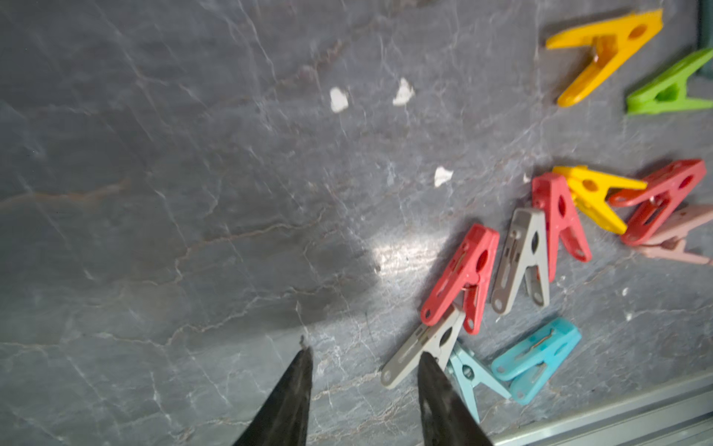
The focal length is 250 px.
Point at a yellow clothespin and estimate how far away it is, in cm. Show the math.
Position in the image: (590, 184)
Opposite edges: (589, 217), (601, 172)
Apparent span = sqrt((601 - 589)**2 + (217 - 172)**2) = 47 px
Physical span ~ 2.5 cm
Distance from the camera = focal length * physical span / apparent span = 250 * 2.5 / 47 = 13.3 cm
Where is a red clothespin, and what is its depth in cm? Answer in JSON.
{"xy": [469, 271], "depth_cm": 12.4}
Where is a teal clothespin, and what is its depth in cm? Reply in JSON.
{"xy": [528, 364], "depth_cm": 14.8}
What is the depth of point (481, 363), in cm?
14.5
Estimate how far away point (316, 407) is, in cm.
13.8
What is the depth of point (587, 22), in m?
0.122
